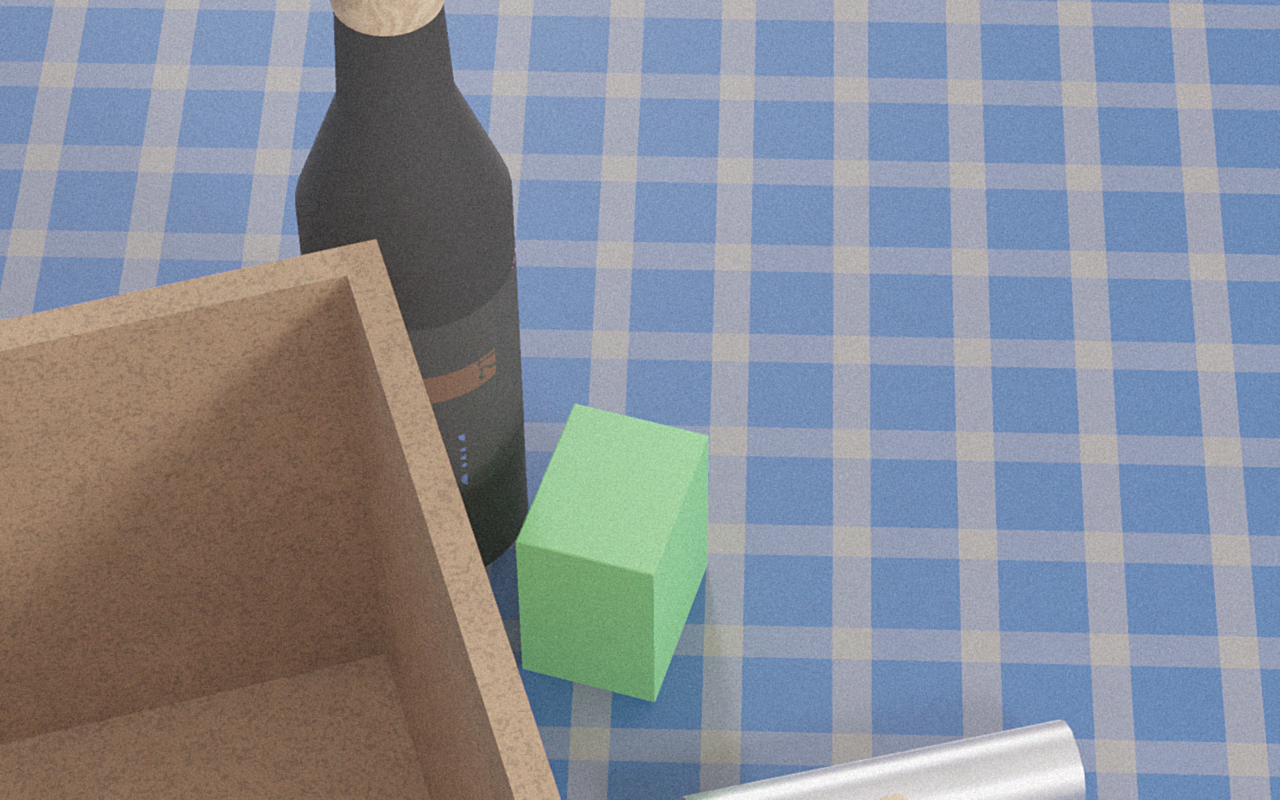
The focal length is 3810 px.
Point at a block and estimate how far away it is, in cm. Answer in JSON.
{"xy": [613, 552], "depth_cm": 106.4}
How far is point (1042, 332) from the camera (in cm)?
119.5
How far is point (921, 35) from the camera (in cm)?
127.9
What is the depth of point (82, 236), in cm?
122.4
